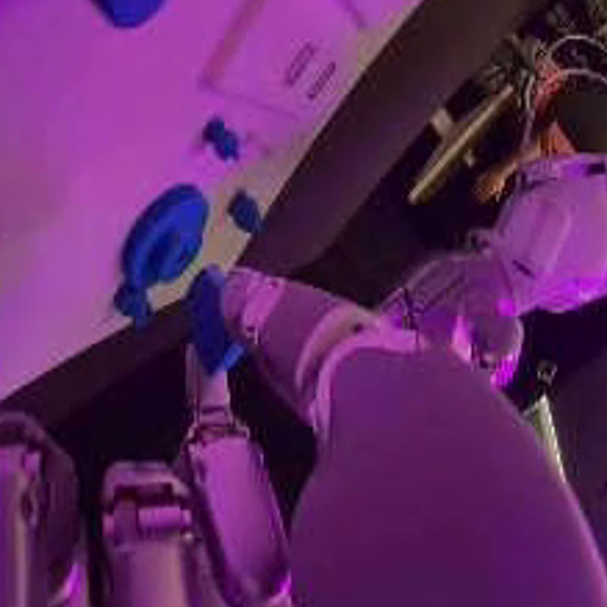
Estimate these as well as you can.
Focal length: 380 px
Q: hey which is further back, the point at <594, 439> or the point at <508, 87>
[a] the point at <508, 87> [b] the point at <594, 439>
A: b
Q: What's the z-distance of the point at <248, 187> from the camera?
[a] 291 mm [b] 136 mm [c] 624 mm [d] 64 mm
A: a
Q: What depth would a depth sensor at the camera report for the point at <336, 162>?
[a] 199 mm [b] 427 mm
A: b
Q: which one closer to camera, the point at <109, 156> or the point at <26, 162>?
[a] the point at <26, 162> [b] the point at <109, 156>
A: a
